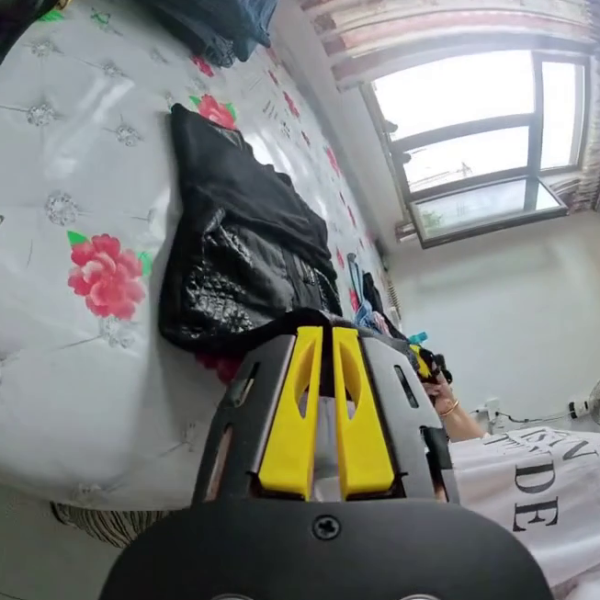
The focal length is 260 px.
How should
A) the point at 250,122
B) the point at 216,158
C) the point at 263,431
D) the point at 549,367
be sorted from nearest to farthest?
the point at 263,431 < the point at 216,158 < the point at 250,122 < the point at 549,367

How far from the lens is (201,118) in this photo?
316mm

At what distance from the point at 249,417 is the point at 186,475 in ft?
0.548

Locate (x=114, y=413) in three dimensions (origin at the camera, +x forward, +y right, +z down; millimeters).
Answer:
(147, -134, 75)

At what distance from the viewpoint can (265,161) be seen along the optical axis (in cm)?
52.8

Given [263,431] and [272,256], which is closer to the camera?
[263,431]

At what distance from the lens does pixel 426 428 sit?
6.7 centimetres

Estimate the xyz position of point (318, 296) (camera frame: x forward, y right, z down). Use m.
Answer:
(0.543, 0.038, -0.008)

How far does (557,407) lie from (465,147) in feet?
7.051

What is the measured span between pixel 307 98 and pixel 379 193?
89.1 cm

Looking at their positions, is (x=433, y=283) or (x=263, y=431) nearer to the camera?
(x=263, y=431)

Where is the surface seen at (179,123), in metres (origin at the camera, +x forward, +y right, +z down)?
(0.280, -0.162, -0.232)

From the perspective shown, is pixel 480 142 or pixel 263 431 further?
pixel 480 142

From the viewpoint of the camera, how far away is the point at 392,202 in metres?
1.885

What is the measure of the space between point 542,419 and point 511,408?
263 mm

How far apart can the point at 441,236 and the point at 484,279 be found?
0.537 meters

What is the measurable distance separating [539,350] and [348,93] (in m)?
2.158

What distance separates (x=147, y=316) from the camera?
0.204m

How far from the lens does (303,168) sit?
798 millimetres

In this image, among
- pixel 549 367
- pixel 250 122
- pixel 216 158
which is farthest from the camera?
pixel 549 367

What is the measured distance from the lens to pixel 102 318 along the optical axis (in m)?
0.165

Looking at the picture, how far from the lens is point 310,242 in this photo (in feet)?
1.816

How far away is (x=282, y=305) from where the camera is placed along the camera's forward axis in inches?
14.54
